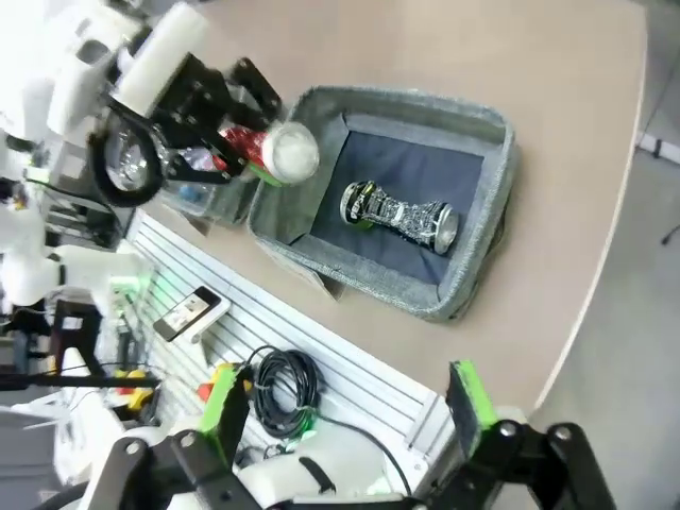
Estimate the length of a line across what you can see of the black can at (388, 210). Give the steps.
Physical span ~ 14.0 cm
Opposite edges: (342, 194), (456, 233)
Span in the image = sqrt((456 - 342)**2 + (233 - 194)**2) = 120 px
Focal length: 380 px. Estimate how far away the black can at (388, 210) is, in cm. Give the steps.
Distance = focal length * physical span / span in the image = 380 * 14.0 / 120 = 44.3 cm
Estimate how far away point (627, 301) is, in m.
1.02
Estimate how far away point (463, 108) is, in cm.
36.6
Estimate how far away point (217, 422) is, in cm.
10.3
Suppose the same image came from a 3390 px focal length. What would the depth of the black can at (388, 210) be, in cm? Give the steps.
Distance = focal length * physical span / span in the image = 3390 * 14.0 / 120 = 395.5 cm
